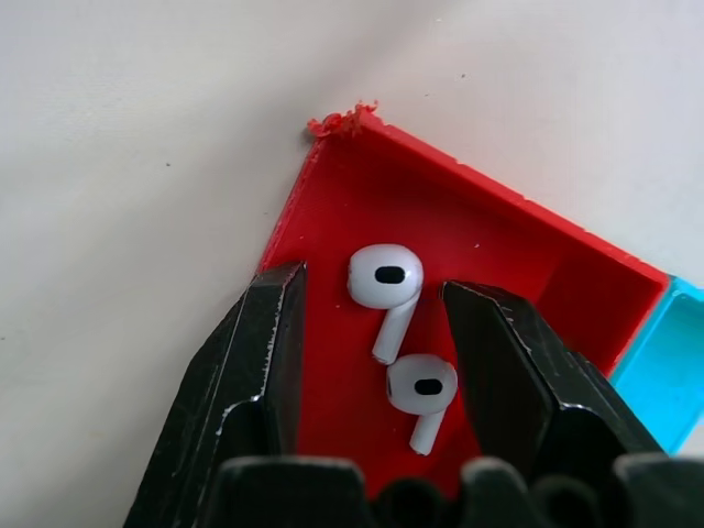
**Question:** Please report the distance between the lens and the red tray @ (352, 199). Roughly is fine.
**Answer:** 4 inches

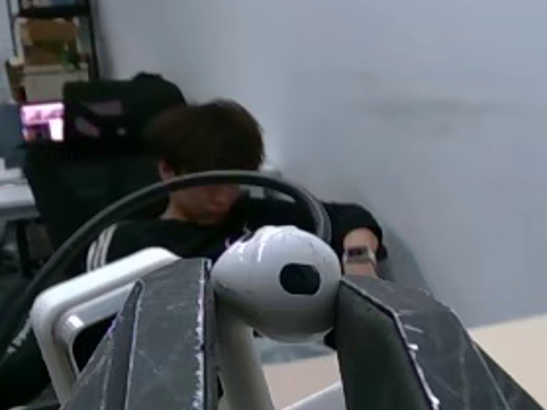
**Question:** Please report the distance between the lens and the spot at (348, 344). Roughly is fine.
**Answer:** 4 inches

